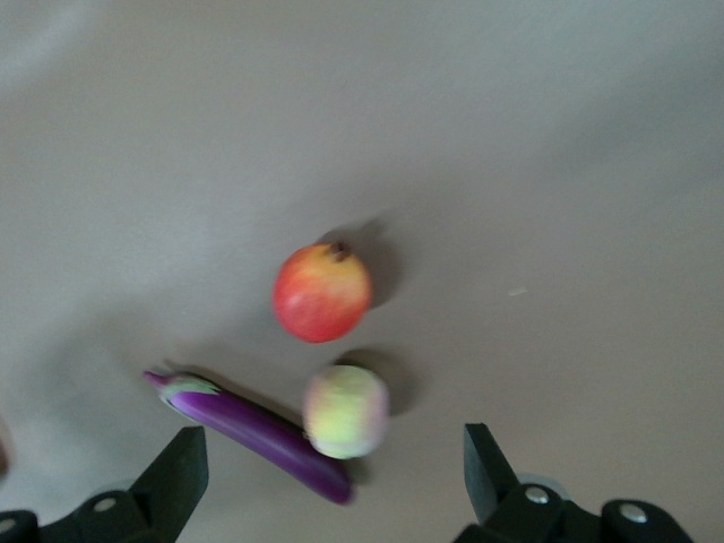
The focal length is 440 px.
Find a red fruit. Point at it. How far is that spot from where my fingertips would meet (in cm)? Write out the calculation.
Where the fingertips would meet: pixel (335, 432), depth ~ 16.4 cm
Red fruit: pixel (322, 292), depth ~ 33.3 cm
Ahead = object depth - fingertip depth = 33.3 - 16.4 = 16.9 cm
Right of the fingertips ~ -2.1 cm
Down from the fingertips ~ -4.5 cm
Straight-line distance = sqrt(ahead**2 + right**2 + down**2) = sqrt(16.9**2 + (-2.1)**2 + (-4.5)**2) = 17.6 cm
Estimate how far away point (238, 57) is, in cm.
34.1
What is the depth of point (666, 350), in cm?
35.4
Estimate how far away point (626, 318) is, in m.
0.35
